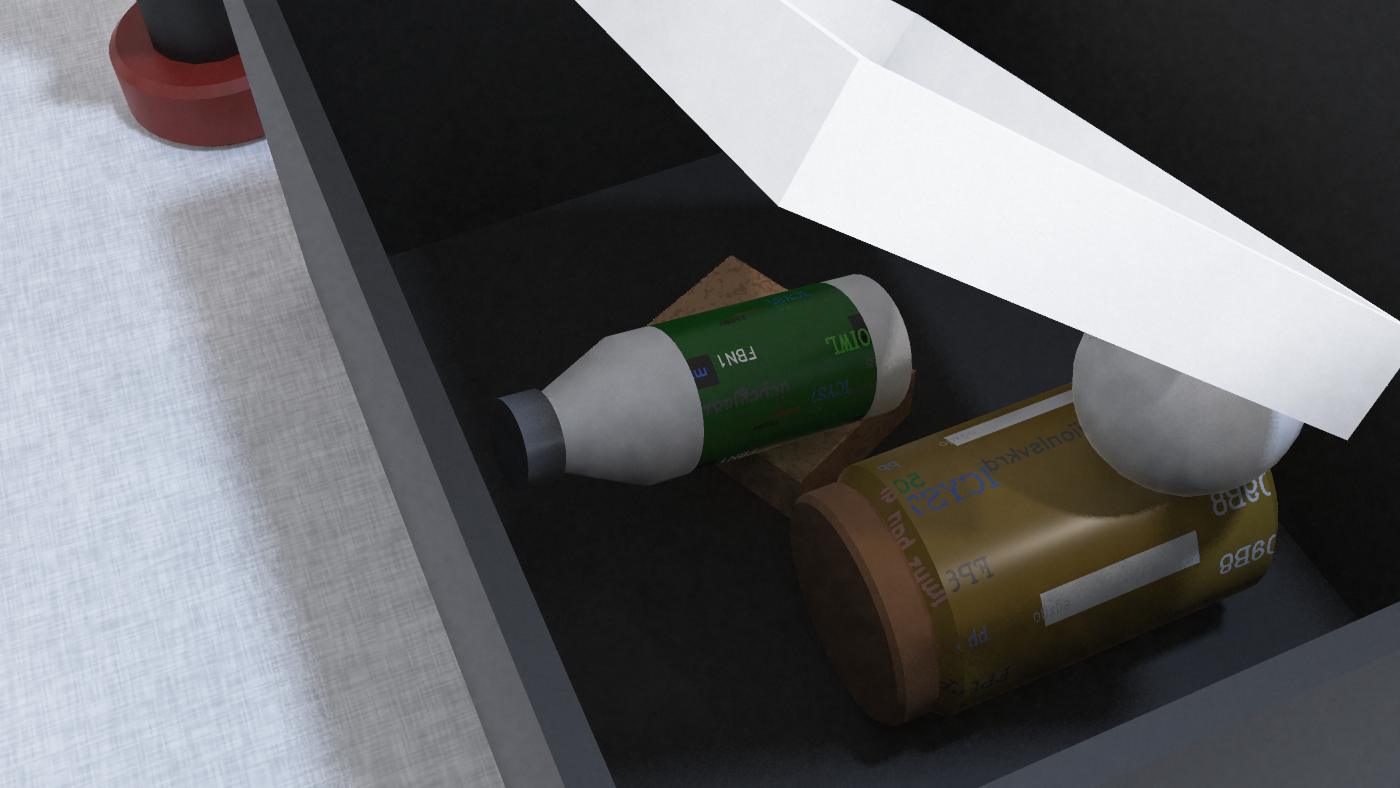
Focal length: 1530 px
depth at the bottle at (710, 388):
0.486 m
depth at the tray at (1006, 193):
0.296 m
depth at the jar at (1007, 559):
0.456 m
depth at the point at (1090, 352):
0.439 m
